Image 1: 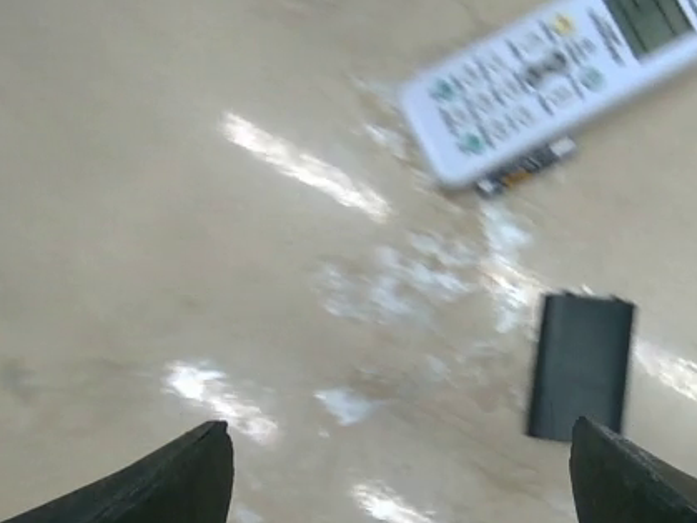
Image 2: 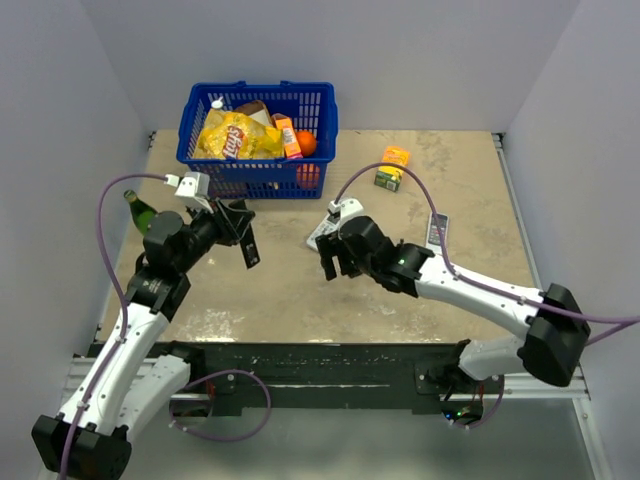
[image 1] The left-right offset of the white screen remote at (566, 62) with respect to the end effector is 6.5 centimetres right.
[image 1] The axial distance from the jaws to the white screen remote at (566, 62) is 17.4 centimetres.
